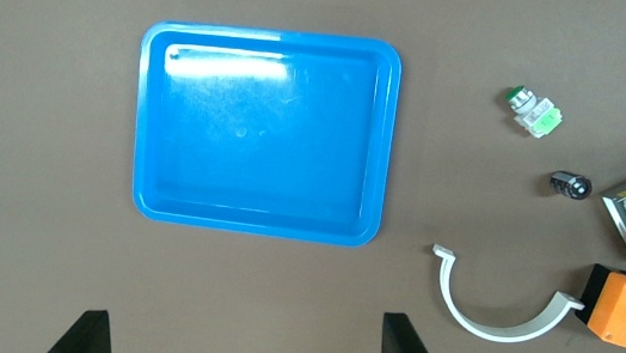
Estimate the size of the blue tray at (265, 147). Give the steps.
Actual size ≈ 33.4 cm
Edges: (137, 115), (391, 146)
Size in the image = √((391 - 137)² + (146 - 115)²) = 256 px
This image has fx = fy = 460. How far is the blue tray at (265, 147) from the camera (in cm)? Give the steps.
Distance = focal length · actual size / size in the image = 460 · 33.4 / 256 = 60.0 cm
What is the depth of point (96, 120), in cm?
65.0
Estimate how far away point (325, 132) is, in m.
0.61
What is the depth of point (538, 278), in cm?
60.9
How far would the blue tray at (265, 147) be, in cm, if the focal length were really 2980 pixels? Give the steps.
Distance = focal length · actual size / size in the image = 2980 · 33.4 / 256 = 388.8 cm
